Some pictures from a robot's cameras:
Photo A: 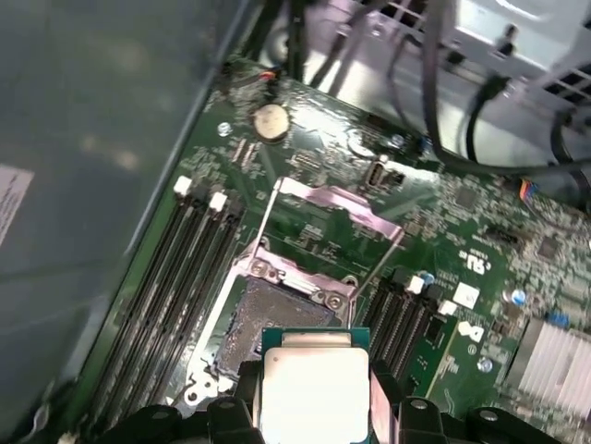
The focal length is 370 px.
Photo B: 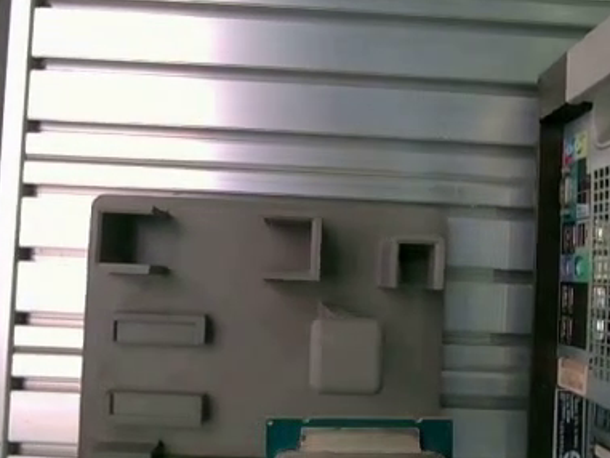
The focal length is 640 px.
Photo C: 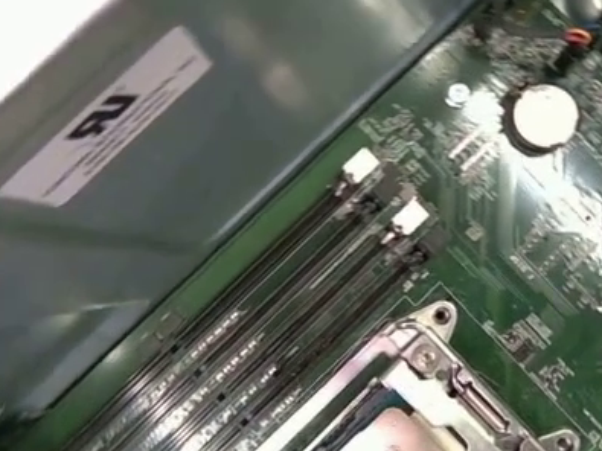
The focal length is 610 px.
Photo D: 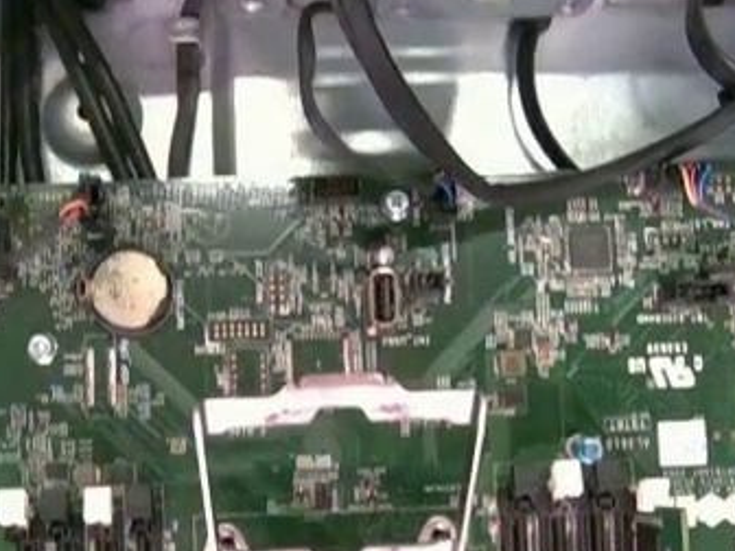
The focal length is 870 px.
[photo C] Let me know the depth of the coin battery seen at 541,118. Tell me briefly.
Estimated at 181 millimetres.
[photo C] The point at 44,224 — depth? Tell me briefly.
Estimated at 93 millimetres.
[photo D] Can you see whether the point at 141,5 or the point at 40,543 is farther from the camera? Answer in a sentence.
The point at 141,5 is further.
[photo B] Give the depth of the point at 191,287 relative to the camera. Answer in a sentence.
That's 389 millimetres.
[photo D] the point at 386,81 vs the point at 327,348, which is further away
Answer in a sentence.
The point at 327,348 is deeper.
